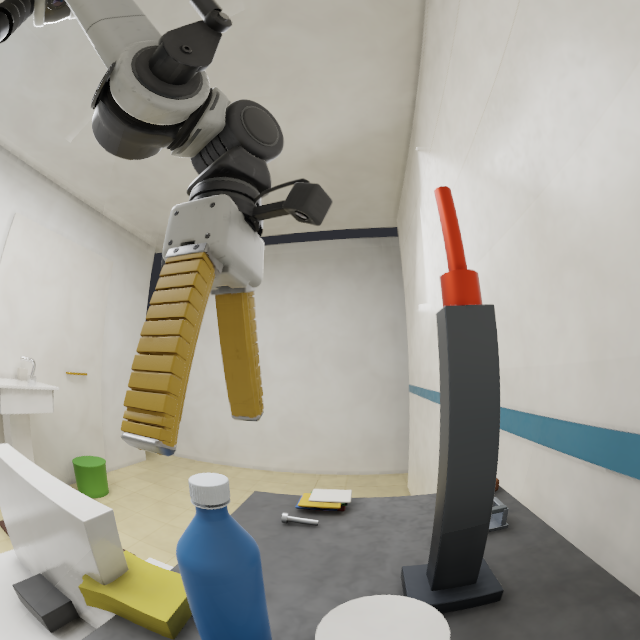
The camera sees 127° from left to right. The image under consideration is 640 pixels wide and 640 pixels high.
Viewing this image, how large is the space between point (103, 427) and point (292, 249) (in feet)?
9.719

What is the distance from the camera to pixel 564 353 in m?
0.446

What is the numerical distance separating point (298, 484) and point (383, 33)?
3.528 meters

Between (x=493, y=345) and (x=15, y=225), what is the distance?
2.875 meters

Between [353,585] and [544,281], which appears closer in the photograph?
[353,585]

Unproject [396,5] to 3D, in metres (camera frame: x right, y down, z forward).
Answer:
(0.351, -1.443, 0.712)

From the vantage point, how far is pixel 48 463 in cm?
143.8

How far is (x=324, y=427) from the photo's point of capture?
9.741ft

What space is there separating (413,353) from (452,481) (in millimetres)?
2181

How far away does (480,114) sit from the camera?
65.3cm

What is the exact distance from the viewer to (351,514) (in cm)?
49.9

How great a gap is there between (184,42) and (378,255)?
3242 mm

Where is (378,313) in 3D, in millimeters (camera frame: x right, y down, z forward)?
(640, -71, 3106)

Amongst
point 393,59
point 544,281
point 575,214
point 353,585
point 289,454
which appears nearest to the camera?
point 353,585

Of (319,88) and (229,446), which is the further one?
(229,446)

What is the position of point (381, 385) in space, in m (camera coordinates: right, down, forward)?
(0.654, 0.697, 2.964)

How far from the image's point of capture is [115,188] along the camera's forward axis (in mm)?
1953

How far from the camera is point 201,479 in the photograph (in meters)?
0.184

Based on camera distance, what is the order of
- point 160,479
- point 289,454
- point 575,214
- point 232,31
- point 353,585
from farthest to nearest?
point 289,454 → point 160,479 → point 232,31 → point 575,214 → point 353,585

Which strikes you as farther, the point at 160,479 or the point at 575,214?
the point at 160,479

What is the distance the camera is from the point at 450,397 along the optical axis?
0.263m

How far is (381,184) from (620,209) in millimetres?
2229

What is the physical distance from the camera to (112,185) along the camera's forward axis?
74.88 inches
